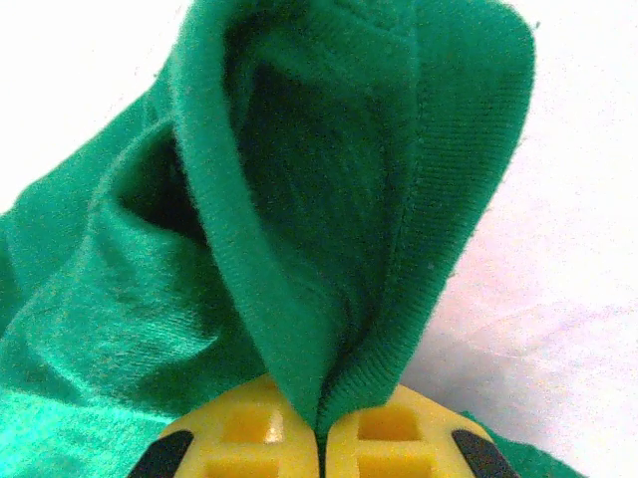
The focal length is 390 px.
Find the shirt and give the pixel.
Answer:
(329, 199)

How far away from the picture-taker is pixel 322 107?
0.100 metres

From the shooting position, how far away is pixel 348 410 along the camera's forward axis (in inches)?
2.75

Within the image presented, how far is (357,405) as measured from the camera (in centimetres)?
7.1

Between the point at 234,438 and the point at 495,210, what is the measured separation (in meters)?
0.101

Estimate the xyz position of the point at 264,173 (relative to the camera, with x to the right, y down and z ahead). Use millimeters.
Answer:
(-13, -18, 106)

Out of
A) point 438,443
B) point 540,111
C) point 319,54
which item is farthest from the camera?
point 540,111

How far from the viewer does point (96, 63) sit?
0.111 meters

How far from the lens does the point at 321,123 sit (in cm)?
10.1

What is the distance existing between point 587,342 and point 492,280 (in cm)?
4.3

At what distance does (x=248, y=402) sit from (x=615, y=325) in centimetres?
13.2

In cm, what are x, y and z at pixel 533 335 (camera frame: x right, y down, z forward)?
(7.6, 3.3, 13.5)

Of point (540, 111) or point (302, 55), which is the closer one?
point (302, 55)

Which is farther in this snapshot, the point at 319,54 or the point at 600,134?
the point at 600,134

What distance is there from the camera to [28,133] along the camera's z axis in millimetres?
115

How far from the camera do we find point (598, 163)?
121 millimetres

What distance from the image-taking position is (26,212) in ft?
0.386
